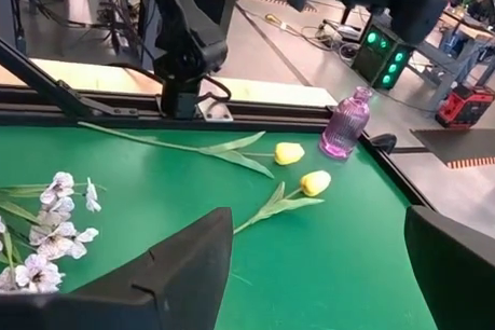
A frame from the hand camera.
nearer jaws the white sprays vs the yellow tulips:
white sprays
